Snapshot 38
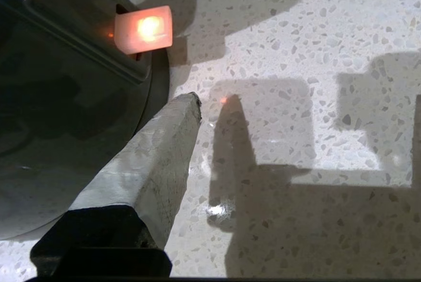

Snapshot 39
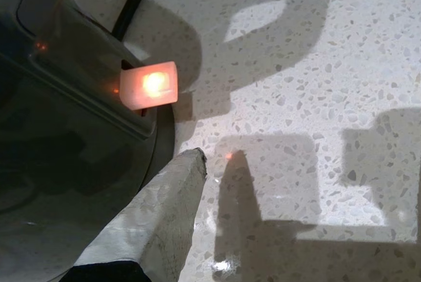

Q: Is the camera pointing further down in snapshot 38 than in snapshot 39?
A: Yes.
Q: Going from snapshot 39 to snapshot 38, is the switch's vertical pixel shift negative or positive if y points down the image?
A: Negative.
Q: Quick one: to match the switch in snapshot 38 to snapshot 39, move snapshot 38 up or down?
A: Down.
